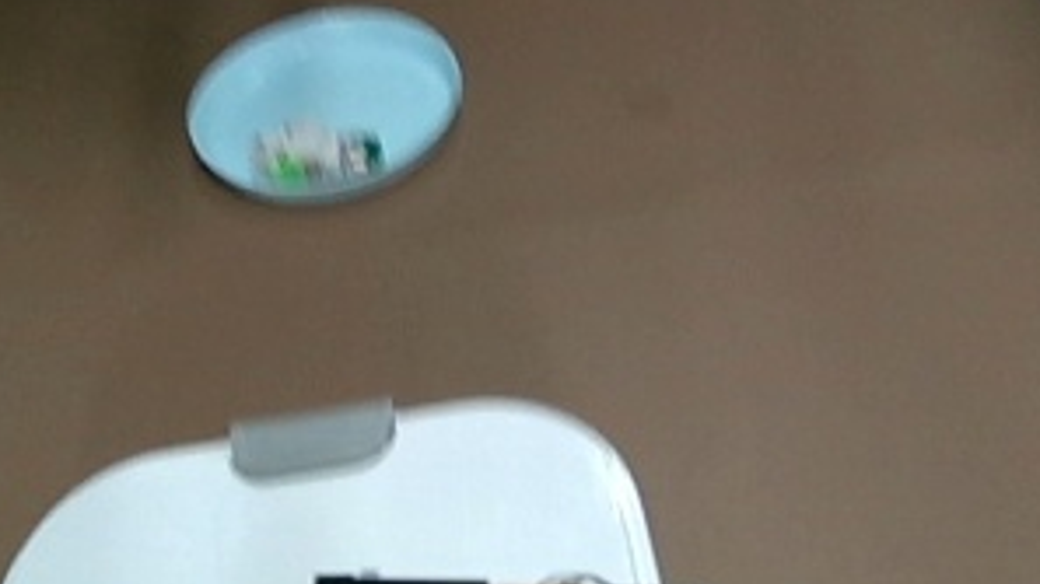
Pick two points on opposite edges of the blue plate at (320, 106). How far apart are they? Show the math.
True size ≈ 18.2 cm
Edges: (194, 139), (459, 73)
Size in the image = √((459 - 194)² + (139 - 73)²) = 273 px
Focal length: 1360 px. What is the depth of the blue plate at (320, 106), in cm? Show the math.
Depth = focal length × true size / size in the image = 1360 × 18.2 / 273 = 90.7 cm
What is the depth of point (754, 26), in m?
0.95
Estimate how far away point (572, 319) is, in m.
0.77
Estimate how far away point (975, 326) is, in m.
0.73
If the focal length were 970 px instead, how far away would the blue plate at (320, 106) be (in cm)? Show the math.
Depth = focal length × true size / size in the image = 970 × 18.2 / 273 = 64.7 cm
